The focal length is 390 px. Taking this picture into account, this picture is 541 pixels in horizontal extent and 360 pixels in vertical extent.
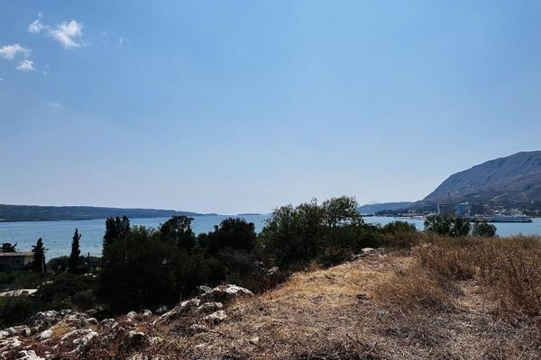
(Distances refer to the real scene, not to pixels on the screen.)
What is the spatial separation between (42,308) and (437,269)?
24830 mm

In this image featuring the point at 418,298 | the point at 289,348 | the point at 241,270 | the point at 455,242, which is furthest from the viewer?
the point at 241,270

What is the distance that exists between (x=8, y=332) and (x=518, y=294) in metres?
12.4

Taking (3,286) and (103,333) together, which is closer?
(103,333)

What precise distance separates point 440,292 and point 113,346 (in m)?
5.46

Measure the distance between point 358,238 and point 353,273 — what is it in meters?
13.0

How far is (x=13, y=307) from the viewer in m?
22.6

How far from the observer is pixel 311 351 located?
475 cm

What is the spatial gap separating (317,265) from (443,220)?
2176 centimetres

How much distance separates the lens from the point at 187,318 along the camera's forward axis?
729 centimetres

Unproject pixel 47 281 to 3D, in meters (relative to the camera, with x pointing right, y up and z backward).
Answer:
(-32.07, -14.58, -55.53)

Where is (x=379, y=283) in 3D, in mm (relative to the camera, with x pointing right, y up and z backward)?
(2331, -2234, -8289)

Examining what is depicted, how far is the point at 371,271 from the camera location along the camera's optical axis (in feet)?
36.1

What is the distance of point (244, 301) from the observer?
8281 mm

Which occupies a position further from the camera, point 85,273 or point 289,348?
point 85,273

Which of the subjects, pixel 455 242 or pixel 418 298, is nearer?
pixel 418 298

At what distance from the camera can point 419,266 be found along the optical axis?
1007 centimetres

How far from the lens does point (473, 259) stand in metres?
9.95

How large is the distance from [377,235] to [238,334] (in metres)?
20.0

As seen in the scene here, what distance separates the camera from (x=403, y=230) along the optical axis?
24906 millimetres

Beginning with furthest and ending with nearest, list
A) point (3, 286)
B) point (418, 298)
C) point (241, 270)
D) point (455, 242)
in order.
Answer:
point (3, 286) → point (241, 270) → point (455, 242) → point (418, 298)

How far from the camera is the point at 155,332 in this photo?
245 inches

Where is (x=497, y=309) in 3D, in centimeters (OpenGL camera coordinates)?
(351, -201, -599)
